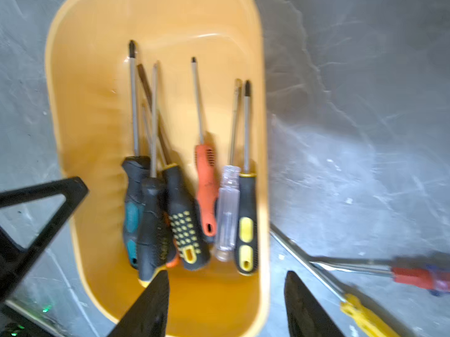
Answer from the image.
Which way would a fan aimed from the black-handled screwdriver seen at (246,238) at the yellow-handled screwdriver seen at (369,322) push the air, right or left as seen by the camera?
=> right
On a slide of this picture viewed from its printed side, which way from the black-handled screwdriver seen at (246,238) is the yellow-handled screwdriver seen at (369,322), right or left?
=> right
